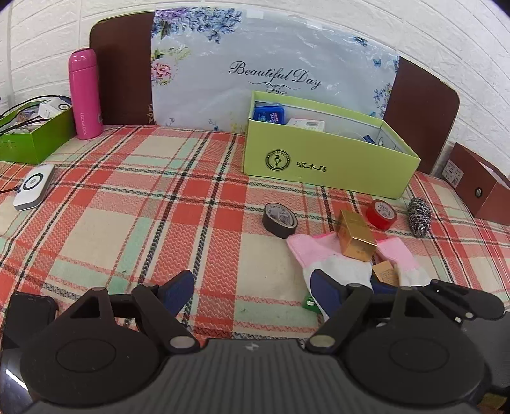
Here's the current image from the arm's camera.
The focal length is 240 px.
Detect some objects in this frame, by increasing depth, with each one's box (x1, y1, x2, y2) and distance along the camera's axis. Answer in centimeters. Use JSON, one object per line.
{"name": "gold box", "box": [337, 210, 377, 262], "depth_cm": 22.0}
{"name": "gold box", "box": [372, 261, 399, 287], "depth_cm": 22.1}
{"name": "black tape roll", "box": [262, 203, 297, 239], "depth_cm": 26.6}
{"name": "pink thermos bottle", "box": [69, 48, 103, 140], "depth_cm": 30.1}
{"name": "red round container", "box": [366, 199, 397, 230], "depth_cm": 30.3}
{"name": "green box", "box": [243, 91, 421, 199], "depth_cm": 30.3}
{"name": "blue package", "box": [253, 103, 285, 124], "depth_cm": 36.7}

